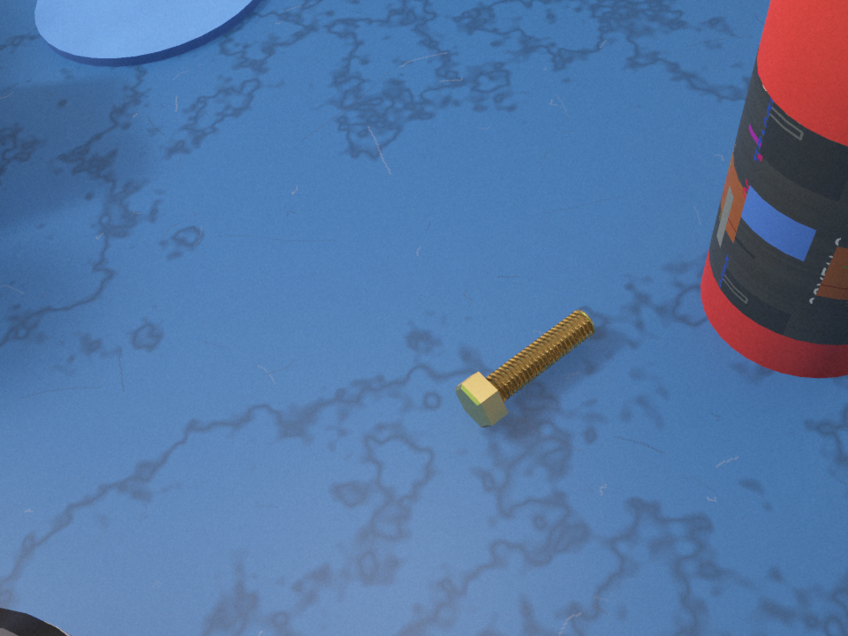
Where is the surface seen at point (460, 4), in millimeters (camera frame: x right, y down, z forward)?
(14, -120, 308)

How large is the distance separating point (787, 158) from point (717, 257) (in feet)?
0.145

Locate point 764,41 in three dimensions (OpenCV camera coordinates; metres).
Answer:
(0.065, -0.053, 0.153)

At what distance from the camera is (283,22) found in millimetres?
316

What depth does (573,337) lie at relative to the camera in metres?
0.204

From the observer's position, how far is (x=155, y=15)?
1.060ft

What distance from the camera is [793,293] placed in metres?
0.177

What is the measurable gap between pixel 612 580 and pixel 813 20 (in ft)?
0.387

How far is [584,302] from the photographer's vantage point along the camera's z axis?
0.721 ft

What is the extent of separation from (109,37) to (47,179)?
7.5 centimetres

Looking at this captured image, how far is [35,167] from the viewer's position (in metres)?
0.283

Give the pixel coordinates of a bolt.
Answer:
[521,369]

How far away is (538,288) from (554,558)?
7.7 centimetres

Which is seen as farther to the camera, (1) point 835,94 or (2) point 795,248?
(2) point 795,248

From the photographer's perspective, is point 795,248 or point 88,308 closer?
point 795,248

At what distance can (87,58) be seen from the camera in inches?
12.32

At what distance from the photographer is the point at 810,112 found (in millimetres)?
144

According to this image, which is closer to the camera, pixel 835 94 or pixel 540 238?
pixel 835 94
